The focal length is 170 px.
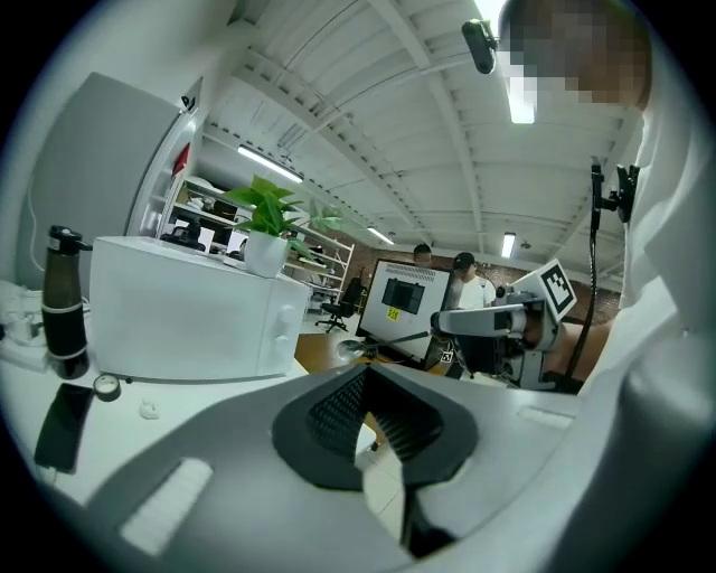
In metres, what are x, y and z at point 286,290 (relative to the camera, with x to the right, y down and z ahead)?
(-0.166, 0.011, 0.363)

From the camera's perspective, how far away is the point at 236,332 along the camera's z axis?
29.6cm

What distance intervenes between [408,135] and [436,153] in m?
0.447

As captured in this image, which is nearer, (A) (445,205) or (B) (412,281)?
(B) (412,281)

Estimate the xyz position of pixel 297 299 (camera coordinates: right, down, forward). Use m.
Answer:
(-0.151, 0.032, 0.386)

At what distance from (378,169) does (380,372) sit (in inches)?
122.93

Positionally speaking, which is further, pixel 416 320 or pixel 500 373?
pixel 416 320

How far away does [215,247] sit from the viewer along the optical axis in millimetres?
2180

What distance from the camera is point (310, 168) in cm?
281.6

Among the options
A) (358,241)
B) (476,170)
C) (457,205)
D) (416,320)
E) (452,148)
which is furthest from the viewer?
(358,241)

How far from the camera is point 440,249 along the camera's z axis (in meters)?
4.510

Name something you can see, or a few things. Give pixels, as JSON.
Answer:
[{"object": "spoon", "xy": [369, 348]}]

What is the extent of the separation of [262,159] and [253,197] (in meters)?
2.823

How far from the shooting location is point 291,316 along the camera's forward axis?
37.1 cm

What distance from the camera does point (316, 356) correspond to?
24.27 inches

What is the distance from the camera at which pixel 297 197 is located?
363.0cm

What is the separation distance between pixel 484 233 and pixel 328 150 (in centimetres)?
339.0

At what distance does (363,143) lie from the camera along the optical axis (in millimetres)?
1975
